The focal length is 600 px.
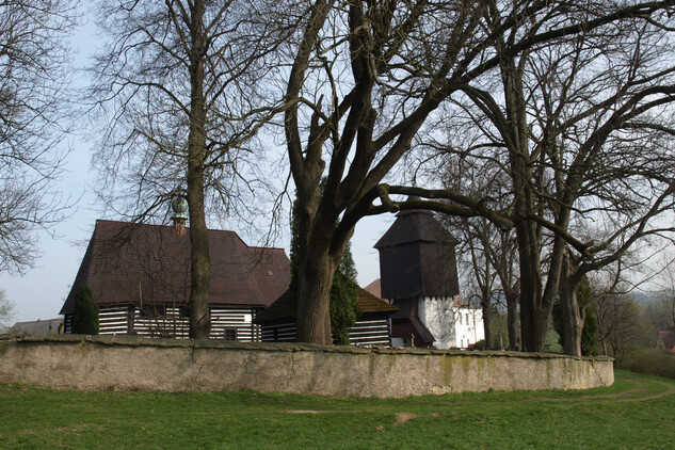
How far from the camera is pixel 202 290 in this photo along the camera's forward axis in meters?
14.6

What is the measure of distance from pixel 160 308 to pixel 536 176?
19373 millimetres

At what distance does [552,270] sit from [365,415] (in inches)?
414

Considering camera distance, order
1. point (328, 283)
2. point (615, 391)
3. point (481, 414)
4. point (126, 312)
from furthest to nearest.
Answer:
point (126, 312) > point (615, 391) > point (328, 283) > point (481, 414)

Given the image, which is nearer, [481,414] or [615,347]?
[481,414]

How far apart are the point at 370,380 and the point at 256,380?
2349mm

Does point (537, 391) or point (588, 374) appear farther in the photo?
point (588, 374)

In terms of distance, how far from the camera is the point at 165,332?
76.9 feet

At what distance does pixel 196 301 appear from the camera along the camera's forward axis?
14.5m

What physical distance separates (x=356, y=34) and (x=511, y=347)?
962 inches

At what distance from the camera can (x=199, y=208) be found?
14648 millimetres

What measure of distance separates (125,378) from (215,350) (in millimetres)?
1575

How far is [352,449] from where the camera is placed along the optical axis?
6.92 metres

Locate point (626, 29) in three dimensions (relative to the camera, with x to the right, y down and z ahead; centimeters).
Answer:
(525, -356, 1095)

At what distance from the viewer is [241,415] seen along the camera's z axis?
855 centimetres

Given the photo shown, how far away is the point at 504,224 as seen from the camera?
36.8 ft

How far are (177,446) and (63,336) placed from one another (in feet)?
14.3

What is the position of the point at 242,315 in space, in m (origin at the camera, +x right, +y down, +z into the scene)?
(-5.33, 5.06, 33.84)

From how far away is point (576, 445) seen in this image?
25.3 ft

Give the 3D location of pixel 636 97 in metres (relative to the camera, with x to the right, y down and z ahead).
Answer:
(6.63, -2.83, 13.38)

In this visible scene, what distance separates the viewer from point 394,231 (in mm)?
59156

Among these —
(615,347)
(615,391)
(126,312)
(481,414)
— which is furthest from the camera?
(615,347)

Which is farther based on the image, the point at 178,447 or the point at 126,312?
the point at 126,312
